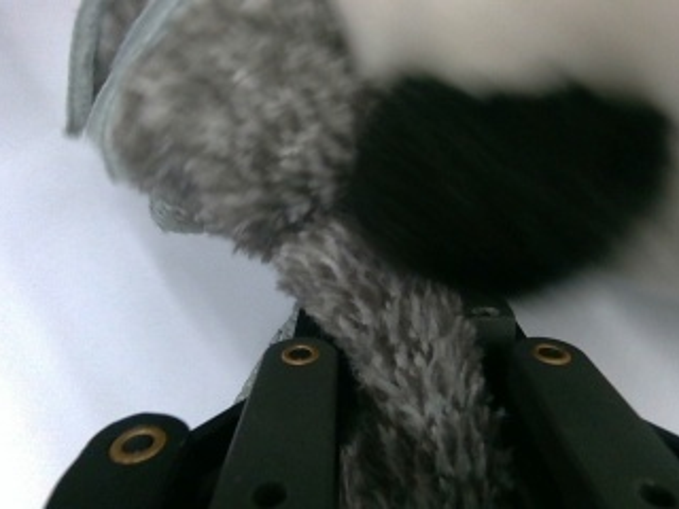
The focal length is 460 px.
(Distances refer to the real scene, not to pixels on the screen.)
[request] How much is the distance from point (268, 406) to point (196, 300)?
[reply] 3.4 in.
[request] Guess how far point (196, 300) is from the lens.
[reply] 5.6 in.
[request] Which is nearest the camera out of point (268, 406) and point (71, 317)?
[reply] Point (268, 406).
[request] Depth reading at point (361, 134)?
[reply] 3.2 in.
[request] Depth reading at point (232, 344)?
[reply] 5.4 in.
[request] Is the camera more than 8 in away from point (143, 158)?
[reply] No.
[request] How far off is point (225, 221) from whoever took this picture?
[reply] 3.5 in.
